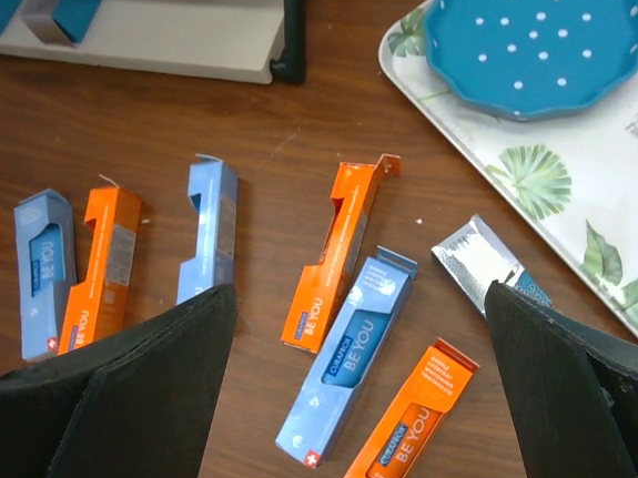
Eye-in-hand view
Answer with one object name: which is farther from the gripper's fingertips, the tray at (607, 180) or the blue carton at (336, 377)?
tray
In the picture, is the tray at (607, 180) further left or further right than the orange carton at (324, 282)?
right
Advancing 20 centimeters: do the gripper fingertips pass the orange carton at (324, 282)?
yes
